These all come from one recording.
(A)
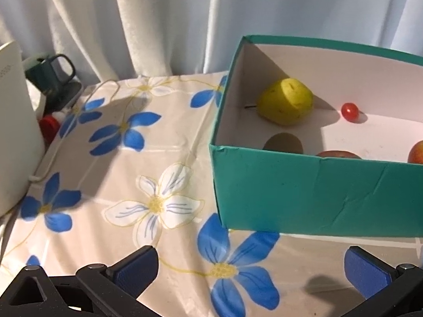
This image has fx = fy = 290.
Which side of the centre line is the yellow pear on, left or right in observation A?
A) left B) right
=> B) right
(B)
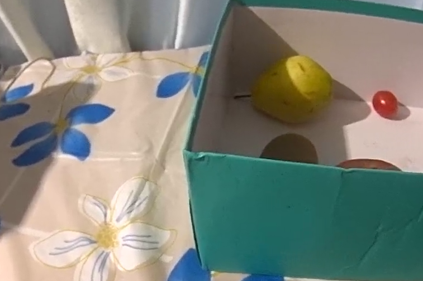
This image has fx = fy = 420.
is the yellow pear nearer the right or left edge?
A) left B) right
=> B) right
